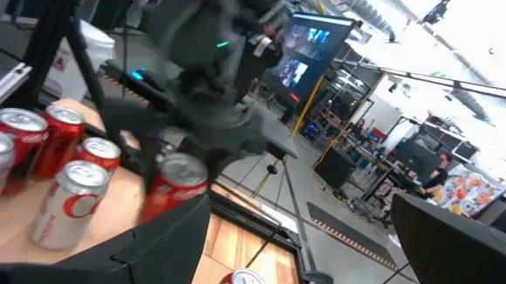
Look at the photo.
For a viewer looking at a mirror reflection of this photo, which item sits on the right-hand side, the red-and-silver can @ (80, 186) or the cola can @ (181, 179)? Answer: the red-and-silver can
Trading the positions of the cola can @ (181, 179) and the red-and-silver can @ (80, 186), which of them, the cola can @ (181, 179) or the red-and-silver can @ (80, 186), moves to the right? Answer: the red-and-silver can
